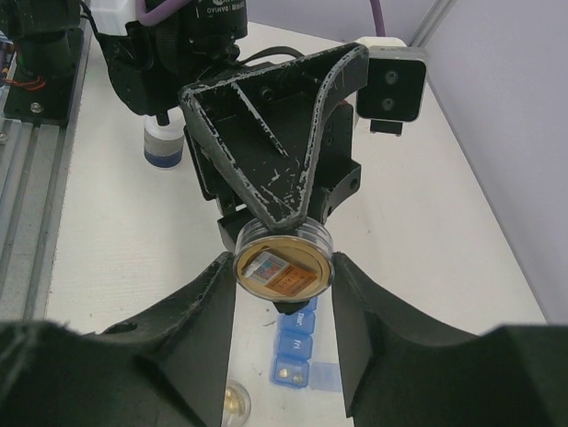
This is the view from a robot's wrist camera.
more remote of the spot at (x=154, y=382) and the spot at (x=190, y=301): spot at (x=190, y=301)
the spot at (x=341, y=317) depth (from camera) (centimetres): 13
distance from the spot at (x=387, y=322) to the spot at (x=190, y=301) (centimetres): 5
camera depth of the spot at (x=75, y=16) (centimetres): 44
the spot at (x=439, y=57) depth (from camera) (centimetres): 86
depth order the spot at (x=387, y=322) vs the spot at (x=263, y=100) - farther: spot at (x=263, y=100)
